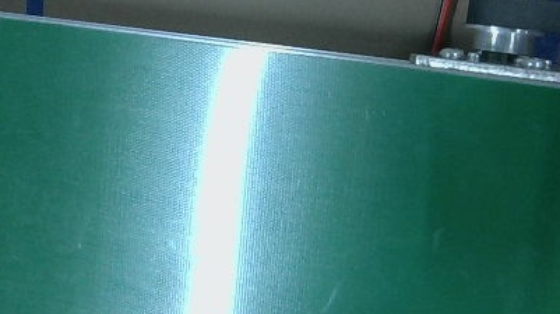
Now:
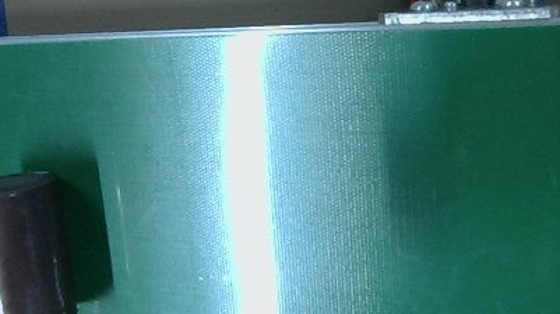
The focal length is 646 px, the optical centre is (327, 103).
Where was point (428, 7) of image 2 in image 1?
[455, 55]
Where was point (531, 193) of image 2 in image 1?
[524, 238]
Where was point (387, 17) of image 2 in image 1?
[418, 58]
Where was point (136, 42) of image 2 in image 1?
[178, 43]
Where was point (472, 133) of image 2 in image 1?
[479, 175]
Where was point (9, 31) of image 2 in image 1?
[41, 11]
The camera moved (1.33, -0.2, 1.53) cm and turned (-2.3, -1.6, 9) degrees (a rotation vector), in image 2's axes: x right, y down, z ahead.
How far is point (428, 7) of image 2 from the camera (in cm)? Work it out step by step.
Same point in image 1: (455, 55)
Lens distortion: small
With the camera's turn undone = (455, 55) rotated by (2.3, 1.6, -9) degrees = (463, 7)
Disparity in x = 463 − 428 = 35 px
Pixels from centre = 463 − 327 = 136 px
Depth = (focal length × move right − pixels from centre × move ahead) ÷ disparity = (646 × 1.33 − 136 × 1.53) ÷ 35 = (859.18 − 208.08) ÷ 35 = 651.1 ÷ 35 = 18.6 cm
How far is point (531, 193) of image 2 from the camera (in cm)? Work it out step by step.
Same point in image 1: (524, 238)
Lens distortion: small
With the camera's turn undone = (524, 238) rotated by (2.3, 1.6, -9) degrees = (559, 179)
Disparity in x = 559 − 531 = 28 px
Pixels from centre = 559 − 327 = 232 px
Depth = (focal length × move right − pixels from centre × move ahead) ÷ disparity = (646 × 1.33 − 232 × 1.53) ÷ 28 = (859.18 − 354.96) ÷ 28 = 504.22 ÷ 28 = 18.0 cm
